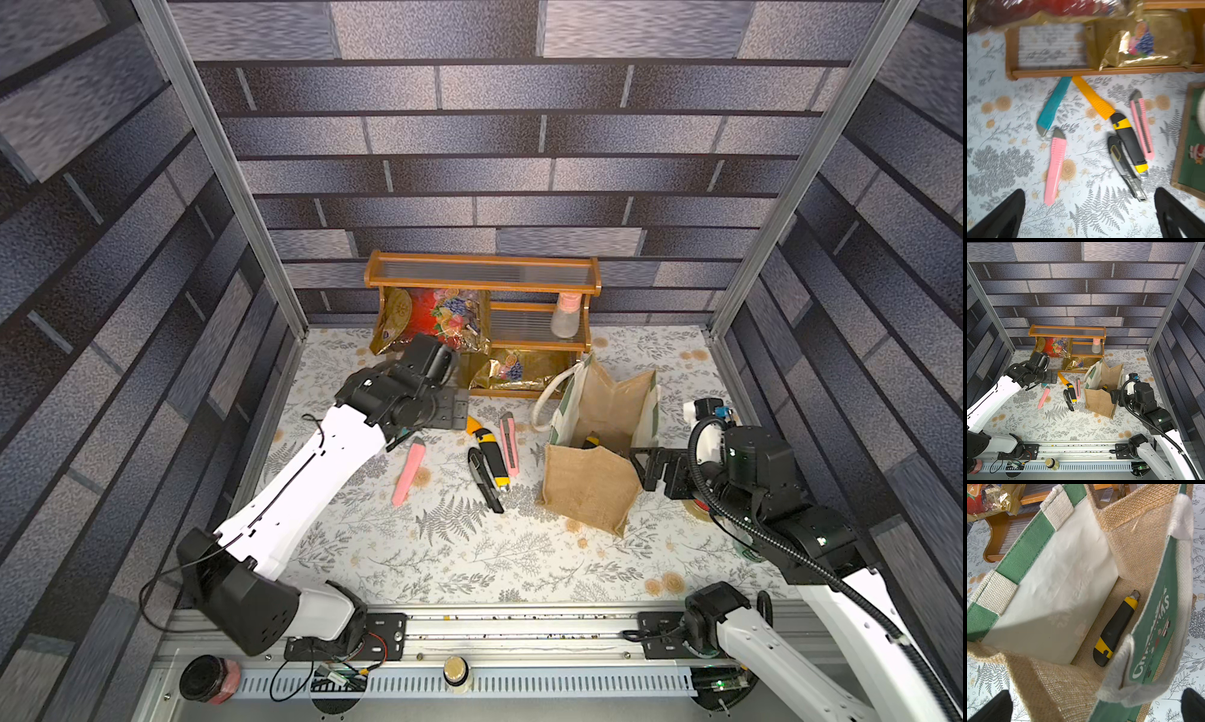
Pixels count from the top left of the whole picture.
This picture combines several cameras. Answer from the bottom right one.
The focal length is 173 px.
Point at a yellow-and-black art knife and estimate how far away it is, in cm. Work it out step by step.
Pixel: (1114, 629)
Opposite edges: (1096, 663), (1134, 591)
Span in pixels = √((1134 − 1096)² + (663 − 591)²) = 81 px
Real span ≈ 16.3 cm
Depth = focal length × real span / span in pixels = 173 × 16.3 / 81 = 34.8 cm
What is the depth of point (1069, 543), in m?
0.256
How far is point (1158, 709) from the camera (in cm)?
28.6
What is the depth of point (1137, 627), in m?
0.113
